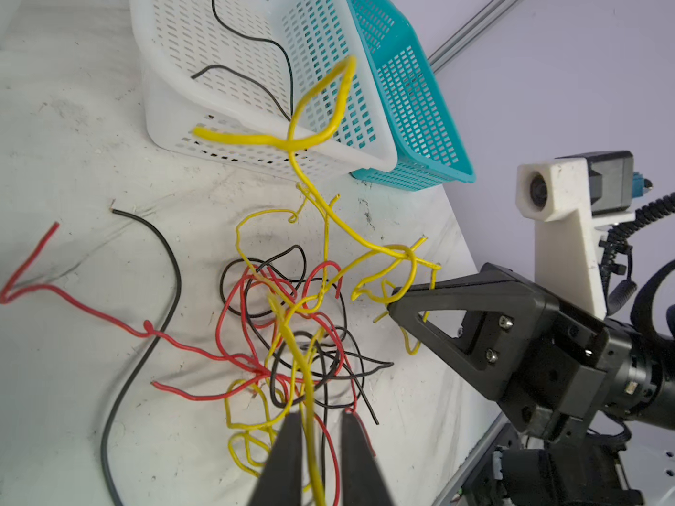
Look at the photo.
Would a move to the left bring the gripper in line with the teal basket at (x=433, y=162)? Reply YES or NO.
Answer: NO
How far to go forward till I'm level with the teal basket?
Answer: 38.0 cm
